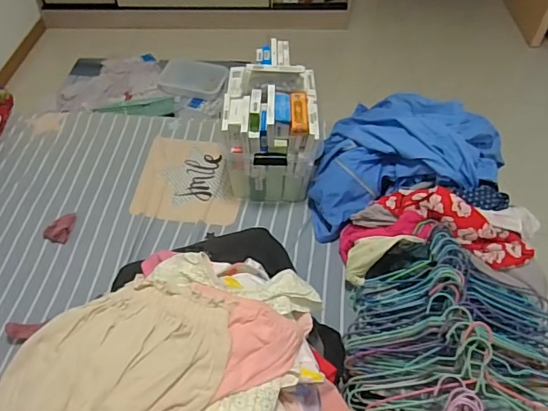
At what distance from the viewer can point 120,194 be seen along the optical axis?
4.818 ft

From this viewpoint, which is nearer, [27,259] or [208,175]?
[27,259]

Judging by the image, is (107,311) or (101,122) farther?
(101,122)

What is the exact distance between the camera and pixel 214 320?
0.727 metres

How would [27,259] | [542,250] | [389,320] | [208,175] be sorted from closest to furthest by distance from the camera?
[389,320], [27,259], [208,175], [542,250]

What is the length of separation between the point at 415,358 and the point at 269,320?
0.477 metres

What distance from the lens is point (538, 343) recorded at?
43.17 inches

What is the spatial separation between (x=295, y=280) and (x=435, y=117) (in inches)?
30.51

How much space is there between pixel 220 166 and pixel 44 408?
997 mm

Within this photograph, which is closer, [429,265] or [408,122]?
[429,265]

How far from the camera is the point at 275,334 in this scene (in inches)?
28.98

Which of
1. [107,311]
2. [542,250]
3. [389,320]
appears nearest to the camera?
[107,311]

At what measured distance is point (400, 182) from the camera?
1.322m

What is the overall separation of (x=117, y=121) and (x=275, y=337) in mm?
1201

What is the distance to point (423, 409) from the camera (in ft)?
3.397

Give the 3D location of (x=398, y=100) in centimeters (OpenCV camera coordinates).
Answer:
(37.9, -32.3, 147.9)

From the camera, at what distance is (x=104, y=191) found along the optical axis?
1.483m

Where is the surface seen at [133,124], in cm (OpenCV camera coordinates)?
(-49.9, -28.8, 165.6)

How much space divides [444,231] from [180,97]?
1731 mm

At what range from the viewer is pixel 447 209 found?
1192 mm

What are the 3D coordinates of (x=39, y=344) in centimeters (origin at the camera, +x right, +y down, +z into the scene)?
(-36.9, 21.9, 73.3)

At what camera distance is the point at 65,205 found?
143.3 cm

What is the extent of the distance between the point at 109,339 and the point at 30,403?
0.132 metres
